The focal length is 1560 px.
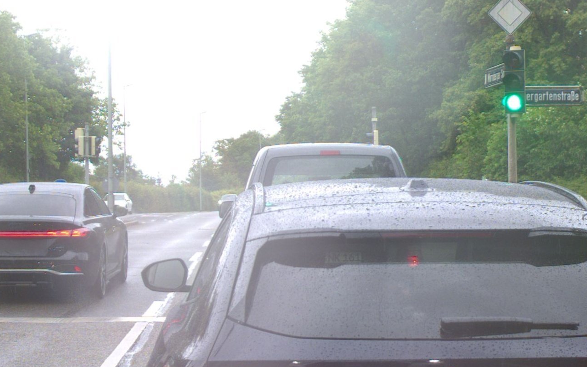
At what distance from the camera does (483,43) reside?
208ft

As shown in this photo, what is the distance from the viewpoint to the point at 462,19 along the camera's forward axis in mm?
64370

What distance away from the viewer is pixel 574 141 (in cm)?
5043

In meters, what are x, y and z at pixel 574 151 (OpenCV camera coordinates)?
(9.03, -1.03, 50.22)

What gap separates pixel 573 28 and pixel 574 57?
4979mm

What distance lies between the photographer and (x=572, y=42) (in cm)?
5781

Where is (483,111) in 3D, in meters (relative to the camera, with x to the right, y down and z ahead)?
(7.12, -2.66, 58.49)

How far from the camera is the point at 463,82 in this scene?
6360 cm

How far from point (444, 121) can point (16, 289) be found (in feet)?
161

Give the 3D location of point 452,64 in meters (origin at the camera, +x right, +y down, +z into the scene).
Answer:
(6.64, -4.93, 64.99)

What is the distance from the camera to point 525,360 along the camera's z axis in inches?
169

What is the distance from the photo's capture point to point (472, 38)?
63.6m

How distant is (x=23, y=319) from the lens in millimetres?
16496

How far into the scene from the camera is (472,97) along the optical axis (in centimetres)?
5925
